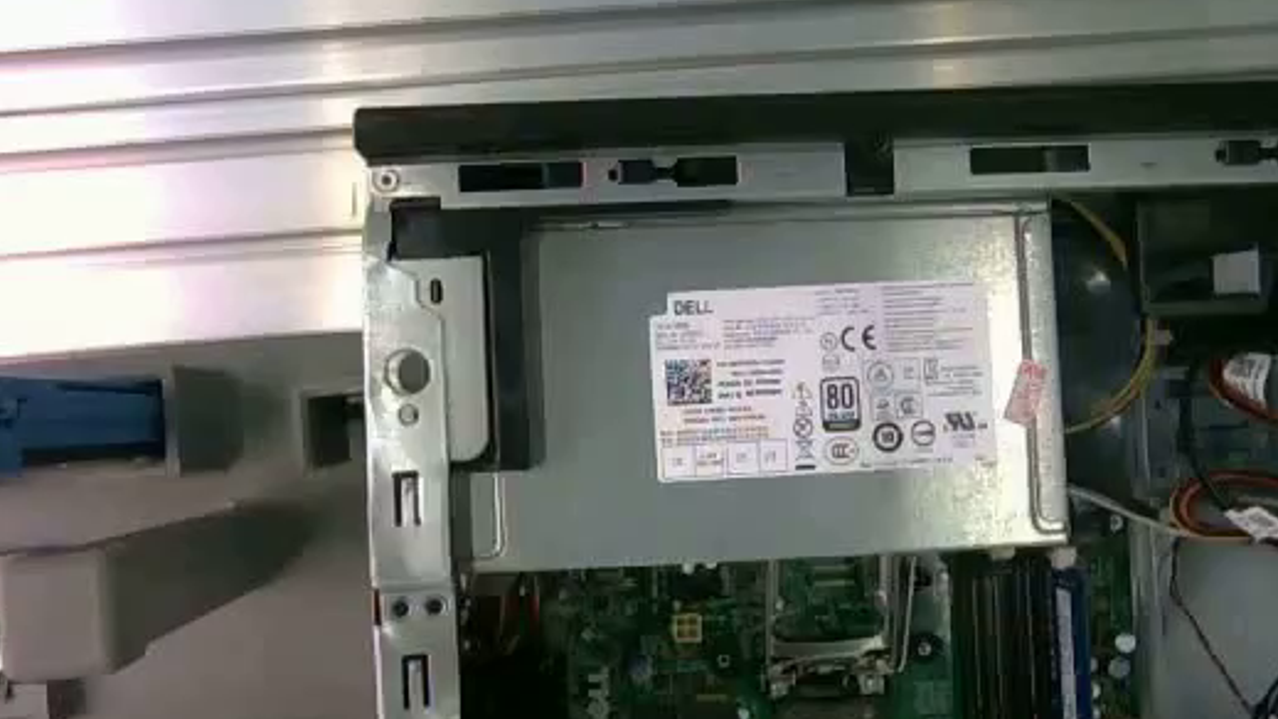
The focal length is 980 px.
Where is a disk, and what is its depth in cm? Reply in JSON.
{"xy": [16, 427], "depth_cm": 24.9}
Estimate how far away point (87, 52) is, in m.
0.381
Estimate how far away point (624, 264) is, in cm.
22.0
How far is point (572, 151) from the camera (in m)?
0.212
